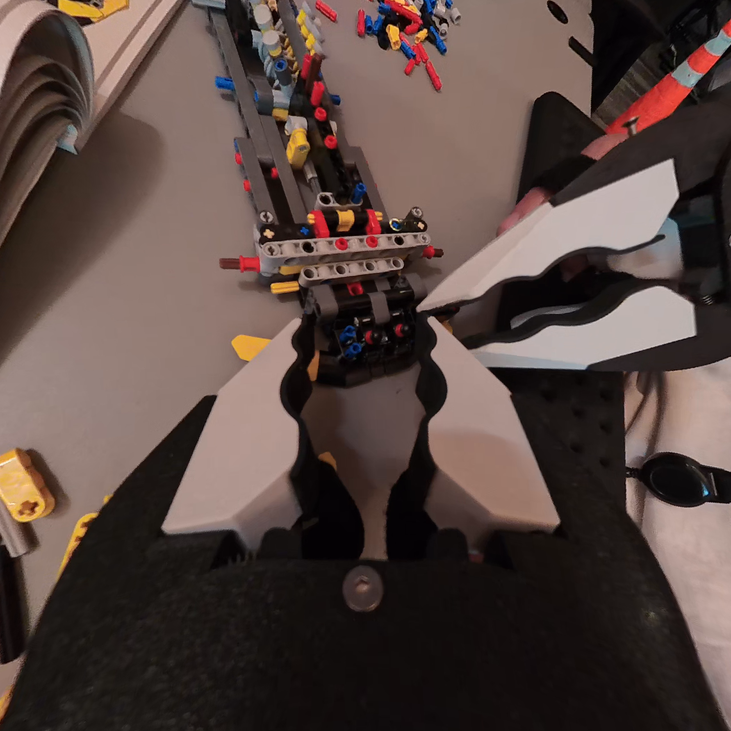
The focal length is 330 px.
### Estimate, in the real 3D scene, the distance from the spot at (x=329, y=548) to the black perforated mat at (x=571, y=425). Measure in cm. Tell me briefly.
About 14.7 cm.

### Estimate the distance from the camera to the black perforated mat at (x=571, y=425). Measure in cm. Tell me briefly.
It's about 18.7 cm away.

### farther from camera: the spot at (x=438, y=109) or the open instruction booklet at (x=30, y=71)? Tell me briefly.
The spot at (x=438, y=109), I'd say.

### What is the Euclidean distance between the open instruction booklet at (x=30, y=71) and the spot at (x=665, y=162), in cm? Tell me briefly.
~21.8 cm

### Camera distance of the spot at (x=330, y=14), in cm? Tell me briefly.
About 22.6 cm.

